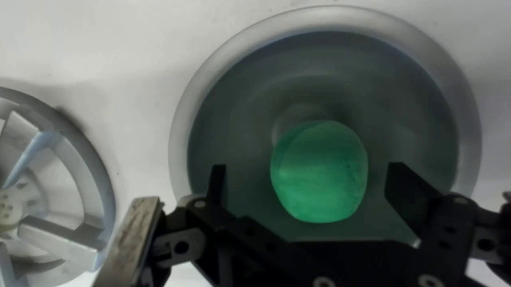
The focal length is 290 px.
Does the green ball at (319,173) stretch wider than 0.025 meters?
yes
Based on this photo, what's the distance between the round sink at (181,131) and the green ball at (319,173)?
Straight line: 0.078 meters.
